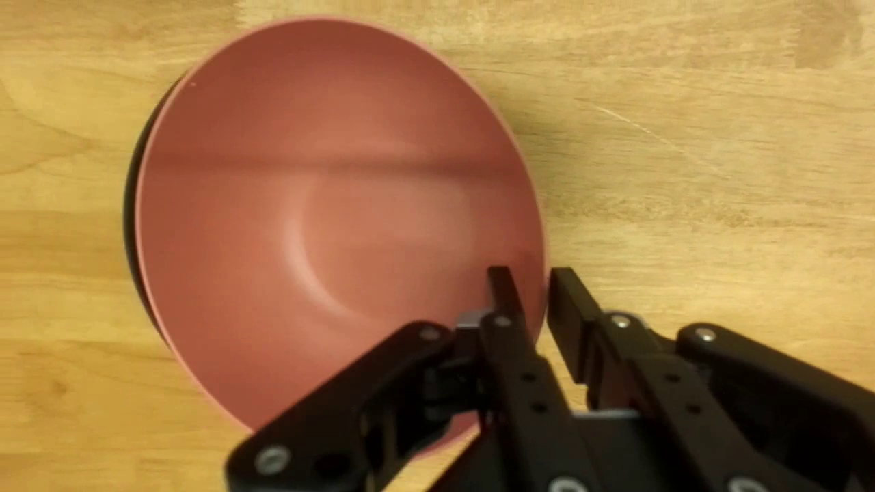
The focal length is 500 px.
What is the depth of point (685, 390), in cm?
9.3
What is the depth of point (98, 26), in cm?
25.4
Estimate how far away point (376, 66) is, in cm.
20.0
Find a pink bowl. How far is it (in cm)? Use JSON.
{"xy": [335, 202], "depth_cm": 25.2}
